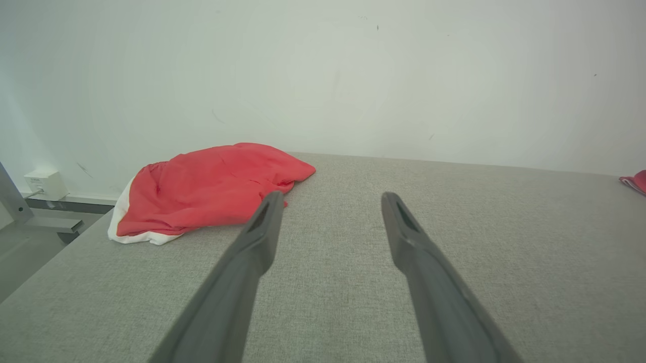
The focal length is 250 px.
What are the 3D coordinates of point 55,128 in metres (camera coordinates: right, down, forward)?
(-0.804, -0.136, 0.697)

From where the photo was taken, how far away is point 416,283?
0.241 feet

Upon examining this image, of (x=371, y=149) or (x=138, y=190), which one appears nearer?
(x=138, y=190)

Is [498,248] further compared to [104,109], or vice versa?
[104,109]

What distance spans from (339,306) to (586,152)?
2.906 ft

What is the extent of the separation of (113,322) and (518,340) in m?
0.332

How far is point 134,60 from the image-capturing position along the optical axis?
0.606 m

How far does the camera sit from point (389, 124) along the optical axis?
65.4cm

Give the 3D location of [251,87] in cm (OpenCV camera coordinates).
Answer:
(-18.1, -22.1, 62.4)

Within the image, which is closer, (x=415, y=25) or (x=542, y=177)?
(x=542, y=177)

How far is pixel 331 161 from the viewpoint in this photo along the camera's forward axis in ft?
1.518

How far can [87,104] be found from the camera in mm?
660

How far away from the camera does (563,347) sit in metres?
0.182

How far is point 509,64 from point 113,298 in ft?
2.719

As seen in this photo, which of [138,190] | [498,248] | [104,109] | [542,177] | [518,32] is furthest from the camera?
[104,109]

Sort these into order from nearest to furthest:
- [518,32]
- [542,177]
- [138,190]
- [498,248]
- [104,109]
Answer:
[498,248], [138,190], [542,177], [518,32], [104,109]

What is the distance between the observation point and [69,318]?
19.7 cm

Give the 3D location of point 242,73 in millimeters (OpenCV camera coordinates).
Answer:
(-200, -252, 611)

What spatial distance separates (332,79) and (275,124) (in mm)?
189

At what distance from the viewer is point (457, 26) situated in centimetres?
54.7

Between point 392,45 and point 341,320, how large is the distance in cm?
58.0

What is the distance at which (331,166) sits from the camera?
0.440m

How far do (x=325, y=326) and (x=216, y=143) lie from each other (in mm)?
620
